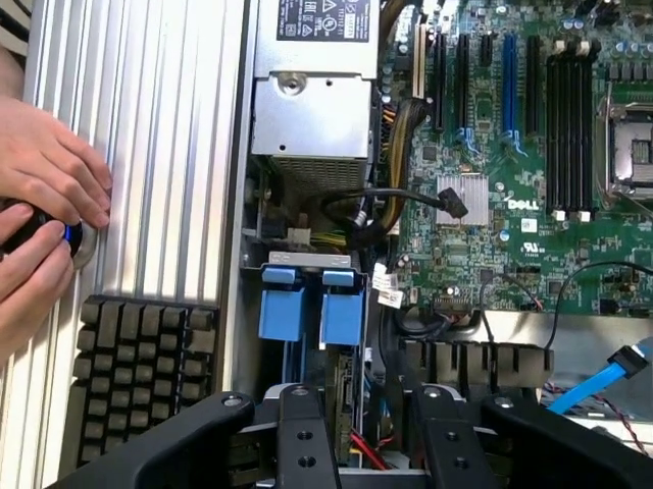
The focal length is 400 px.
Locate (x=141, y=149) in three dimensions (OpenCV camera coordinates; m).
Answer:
(-0.182, -0.098, 0.393)

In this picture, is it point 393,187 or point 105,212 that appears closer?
point 393,187

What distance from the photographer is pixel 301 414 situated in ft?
0.315

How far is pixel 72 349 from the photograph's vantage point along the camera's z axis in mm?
377

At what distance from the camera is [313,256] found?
0.215 metres

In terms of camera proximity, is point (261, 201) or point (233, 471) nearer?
point (233, 471)

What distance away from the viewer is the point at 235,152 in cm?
20.9

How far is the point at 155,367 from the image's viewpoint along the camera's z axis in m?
0.340

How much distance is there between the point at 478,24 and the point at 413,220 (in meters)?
0.188

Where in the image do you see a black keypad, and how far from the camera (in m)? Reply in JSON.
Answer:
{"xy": [143, 367], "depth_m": 0.337}

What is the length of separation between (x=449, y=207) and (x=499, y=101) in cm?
13.5

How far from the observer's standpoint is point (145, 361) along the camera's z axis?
0.342 m

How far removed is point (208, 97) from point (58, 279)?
8.52 inches

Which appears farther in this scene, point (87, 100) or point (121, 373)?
point (87, 100)

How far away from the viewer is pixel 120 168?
1.286ft

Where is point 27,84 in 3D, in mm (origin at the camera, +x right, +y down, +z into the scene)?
(-303, -167, 402)

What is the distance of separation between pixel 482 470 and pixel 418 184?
0.297 metres

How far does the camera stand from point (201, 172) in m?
0.387
